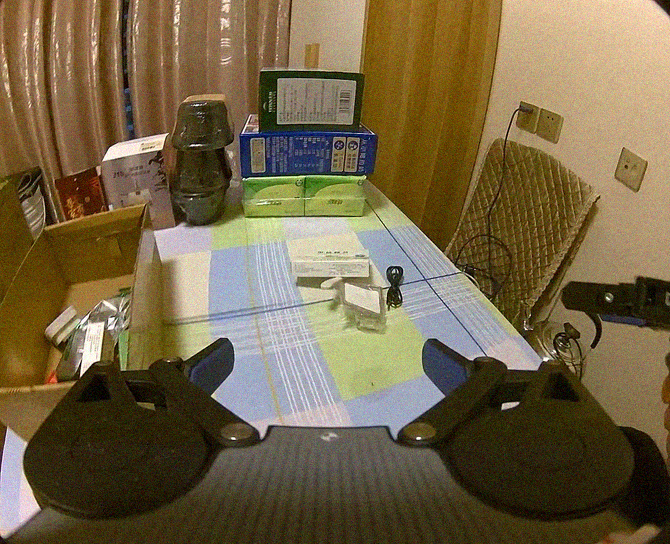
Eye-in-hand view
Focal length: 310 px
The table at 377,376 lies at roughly 383 millimetres from the camera.
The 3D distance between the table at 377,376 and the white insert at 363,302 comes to 111 millimetres.
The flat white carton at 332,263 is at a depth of 485 millimetres.
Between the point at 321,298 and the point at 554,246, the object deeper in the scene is the point at 554,246.
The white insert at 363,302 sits 446 millimetres from the camera.
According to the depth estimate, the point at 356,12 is 652 millimetres from the camera.
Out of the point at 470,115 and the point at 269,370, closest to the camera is the point at 269,370.
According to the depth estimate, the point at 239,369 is 378 millimetres from the camera.
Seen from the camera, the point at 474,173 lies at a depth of 1051 millimetres.
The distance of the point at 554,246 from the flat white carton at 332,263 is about 667 millimetres.
